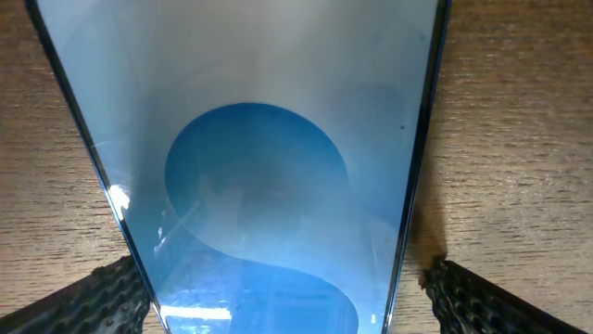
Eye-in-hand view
How much is the distance from the surface at (333, 60) to the surface at (133, 162)? Measure in cm. Answer in a sentence.
The surface at (333, 60) and the surface at (133, 162) sit about 5.2 centimetres from each other.
Along the viewing direction, how far away is the surface at (345, 66)? Measure in cm. Answer in a sentence.
The depth of the surface at (345, 66) is 6.1 centimetres.
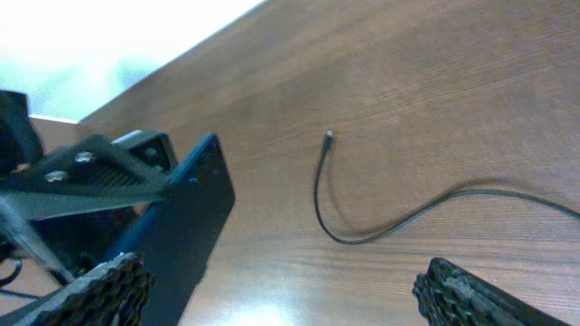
How much is the distance from the surface at (434, 289) to the surface at (113, 280)? Measure in cm. Answer in a sentence.
The surface at (434, 289) and the surface at (113, 280) sit about 9.2 centimetres from each other.
Along the viewing direction, how far away is the surface at (228, 90)? Measure in cm. Answer in a sentence.
The depth of the surface at (228, 90) is 51.8 centimetres.
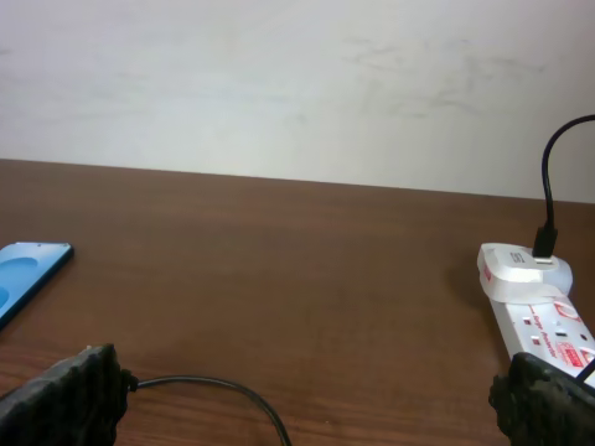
How much is the distance from the surface at (320, 67) to the surface at (98, 414)? Measure in cm. Answer in a sentence.
The surface at (320, 67) and the surface at (98, 414) sit about 53.4 centimetres from each other.
Along the viewing direction, how far away is the surface at (0, 144)? Measure in cm. Answer in a sentence.
The depth of the surface at (0, 144) is 69.3 centimetres.
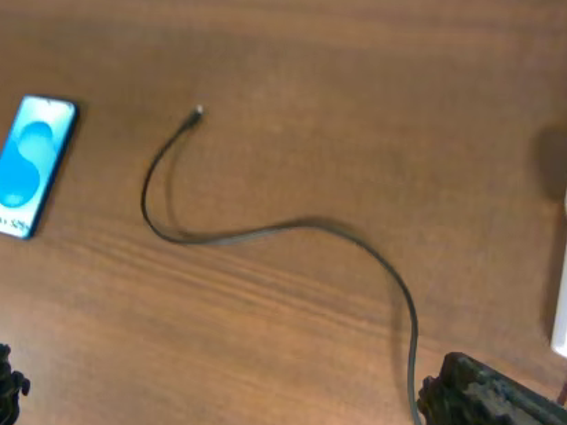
How much is the distance from the surface at (303, 68) to the surface at (160, 255)? Measure in cm. Answer in a sentence.
The surface at (303, 68) and the surface at (160, 255) sit about 24.1 centimetres from each other.
Along the viewing direction, how far away is the surface at (182, 405)? Measure in cm. Answer in a sentence.
The depth of the surface at (182, 405) is 39.0 centimetres.
